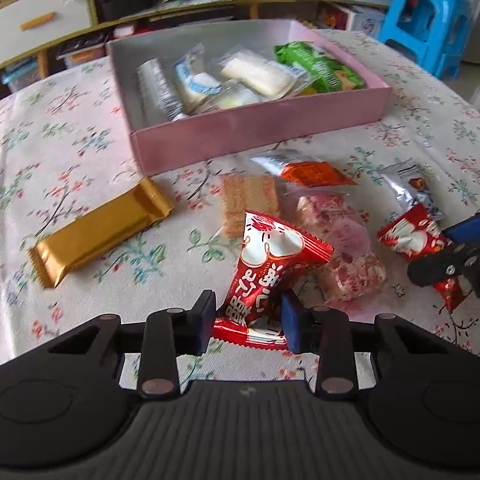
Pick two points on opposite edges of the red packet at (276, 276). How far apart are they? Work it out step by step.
True span ≈ 5.9 cm
Edges: (257, 347), (291, 224)
Span in pixels = √((291 − 257)² + (347 − 224)²) = 128 px
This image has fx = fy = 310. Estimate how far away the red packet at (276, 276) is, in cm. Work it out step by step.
Distance = focal length × true span ÷ span in pixels = 310 × 5.9 ÷ 128 = 14.3 cm
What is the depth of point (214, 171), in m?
0.228
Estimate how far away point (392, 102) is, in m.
0.321
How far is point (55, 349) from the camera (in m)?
0.069
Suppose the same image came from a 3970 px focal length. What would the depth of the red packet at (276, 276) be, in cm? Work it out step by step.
Distance = focal length × true span ÷ span in pixels = 3970 × 5.9 ÷ 128 = 183.0 cm
